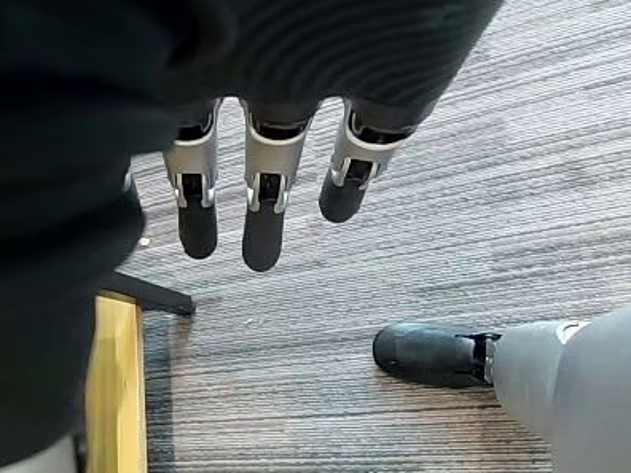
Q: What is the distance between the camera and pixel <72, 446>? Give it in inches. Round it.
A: 2 in
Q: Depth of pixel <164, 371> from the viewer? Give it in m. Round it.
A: 0.58 m
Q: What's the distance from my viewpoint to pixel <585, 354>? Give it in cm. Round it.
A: 22 cm
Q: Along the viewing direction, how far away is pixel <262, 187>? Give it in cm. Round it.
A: 15 cm
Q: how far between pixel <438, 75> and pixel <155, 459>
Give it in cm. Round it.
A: 60 cm
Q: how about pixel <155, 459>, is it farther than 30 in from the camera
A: no
